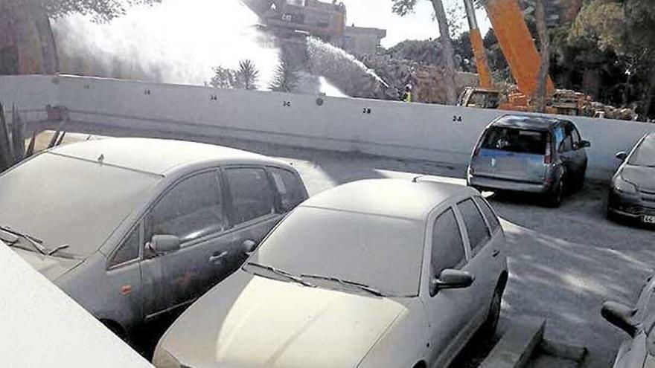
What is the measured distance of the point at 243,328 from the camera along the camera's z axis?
408 cm

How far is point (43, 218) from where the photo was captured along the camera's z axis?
4867 mm

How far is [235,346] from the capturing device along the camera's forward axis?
3.91m

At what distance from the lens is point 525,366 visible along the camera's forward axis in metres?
5.36

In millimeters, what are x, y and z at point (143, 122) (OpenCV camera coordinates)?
(-5258, -1763, 18281)

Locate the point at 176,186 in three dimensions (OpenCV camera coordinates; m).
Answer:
(-1.22, 0.02, 5.18)

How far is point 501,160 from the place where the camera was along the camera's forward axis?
447 inches

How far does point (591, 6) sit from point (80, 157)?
1817 cm

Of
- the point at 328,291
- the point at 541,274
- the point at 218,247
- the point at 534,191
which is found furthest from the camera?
the point at 534,191

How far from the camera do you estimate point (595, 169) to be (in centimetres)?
1443

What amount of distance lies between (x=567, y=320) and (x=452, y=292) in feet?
7.72

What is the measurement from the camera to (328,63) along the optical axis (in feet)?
109

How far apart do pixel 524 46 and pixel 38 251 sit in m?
18.5

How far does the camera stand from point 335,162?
15.1 meters

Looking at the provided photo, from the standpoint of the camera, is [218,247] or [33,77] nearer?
[218,247]

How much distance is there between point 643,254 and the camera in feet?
29.7

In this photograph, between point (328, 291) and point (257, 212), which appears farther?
point (257, 212)

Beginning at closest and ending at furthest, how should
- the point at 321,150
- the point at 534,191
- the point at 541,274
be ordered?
the point at 541,274
the point at 534,191
the point at 321,150

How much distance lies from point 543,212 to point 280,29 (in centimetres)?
2895

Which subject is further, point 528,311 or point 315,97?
point 315,97

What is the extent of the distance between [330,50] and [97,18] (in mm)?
12775

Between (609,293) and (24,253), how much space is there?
6235 mm

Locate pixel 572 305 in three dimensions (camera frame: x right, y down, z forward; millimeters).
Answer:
(2699, 1335, 7047)
